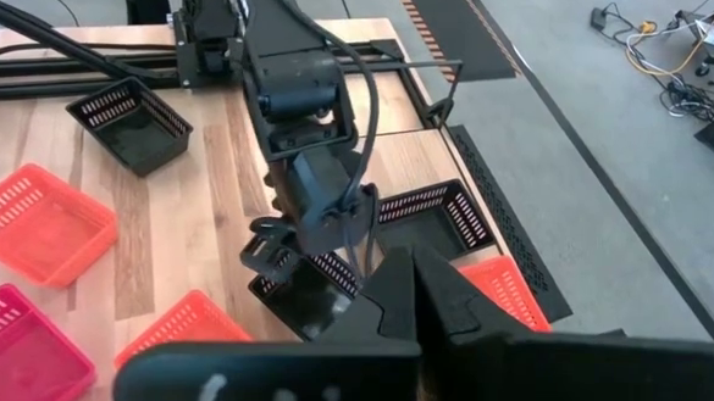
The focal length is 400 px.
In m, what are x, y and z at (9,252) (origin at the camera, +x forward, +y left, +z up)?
(0.529, 0.460, -0.069)

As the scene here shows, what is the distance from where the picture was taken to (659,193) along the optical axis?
1983 mm

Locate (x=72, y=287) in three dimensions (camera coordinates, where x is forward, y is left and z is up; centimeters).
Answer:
(51.8, 36.9, -11.2)

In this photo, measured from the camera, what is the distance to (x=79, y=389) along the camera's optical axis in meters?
0.441

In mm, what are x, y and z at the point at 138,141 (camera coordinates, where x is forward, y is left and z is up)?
(654, 360, 97)

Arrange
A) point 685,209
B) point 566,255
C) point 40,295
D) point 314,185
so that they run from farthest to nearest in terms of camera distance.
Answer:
1. point 685,209
2. point 566,255
3. point 40,295
4. point 314,185

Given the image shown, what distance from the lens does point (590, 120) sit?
7.242 ft

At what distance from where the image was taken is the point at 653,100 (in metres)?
2.407

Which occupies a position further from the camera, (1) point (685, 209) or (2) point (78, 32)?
(1) point (685, 209)

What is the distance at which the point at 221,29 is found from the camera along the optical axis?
0.661 meters

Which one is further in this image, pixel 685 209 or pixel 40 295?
pixel 685 209

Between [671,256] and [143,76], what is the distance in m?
2.190

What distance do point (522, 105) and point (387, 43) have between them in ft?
5.195

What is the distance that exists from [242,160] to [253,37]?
38.2 centimetres

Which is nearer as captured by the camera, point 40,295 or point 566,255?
point 40,295

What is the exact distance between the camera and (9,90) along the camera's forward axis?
2.130 ft

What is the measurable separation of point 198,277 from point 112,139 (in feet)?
0.953

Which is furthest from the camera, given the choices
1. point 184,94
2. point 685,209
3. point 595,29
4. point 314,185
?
point 595,29

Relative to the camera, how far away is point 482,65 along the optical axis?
7.580 ft

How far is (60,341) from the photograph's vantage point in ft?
1.587

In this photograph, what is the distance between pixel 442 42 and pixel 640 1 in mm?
2007

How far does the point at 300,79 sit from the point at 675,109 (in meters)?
2.970

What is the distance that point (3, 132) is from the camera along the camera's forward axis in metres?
0.620
